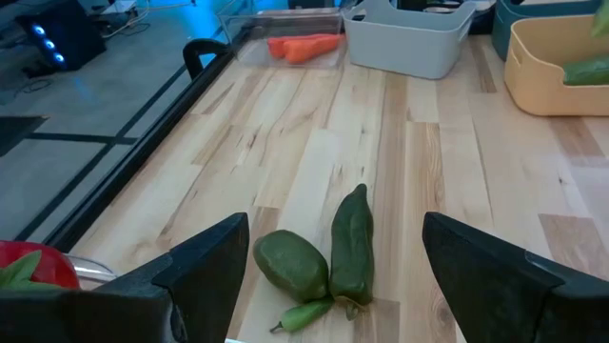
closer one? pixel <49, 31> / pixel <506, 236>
Pixel <506, 236>.

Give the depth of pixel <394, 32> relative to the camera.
48.1 centimeters.

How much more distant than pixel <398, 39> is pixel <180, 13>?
322.9 centimeters.

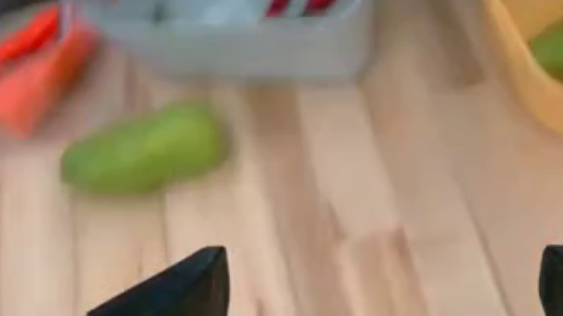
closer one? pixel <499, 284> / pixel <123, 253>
Pixel <499, 284>.

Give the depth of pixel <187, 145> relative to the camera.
37.7 centimeters.

